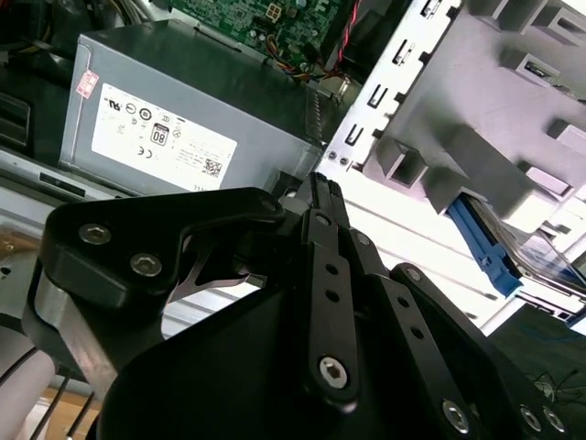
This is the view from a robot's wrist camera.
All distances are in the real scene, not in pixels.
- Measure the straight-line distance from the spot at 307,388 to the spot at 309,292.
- Approximately 2.4 centimetres
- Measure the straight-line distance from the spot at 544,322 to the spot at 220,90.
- Approximately 190.9 centimetres
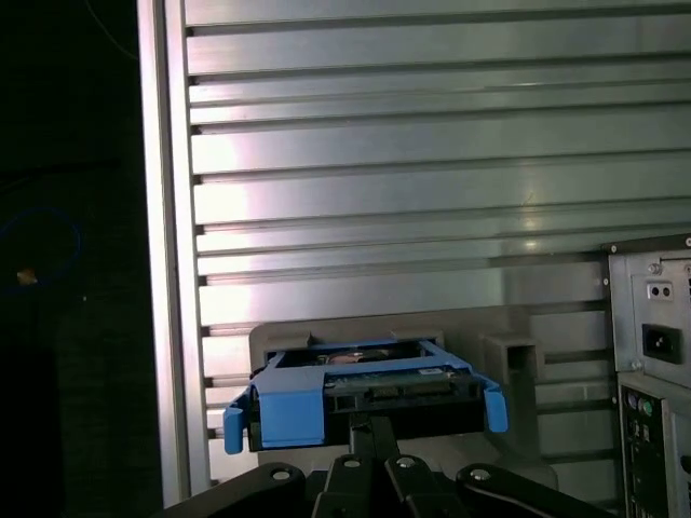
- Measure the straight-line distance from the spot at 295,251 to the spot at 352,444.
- Approximately 21.7 centimetres
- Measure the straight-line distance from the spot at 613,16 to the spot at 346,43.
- Approximately 22.0 centimetres
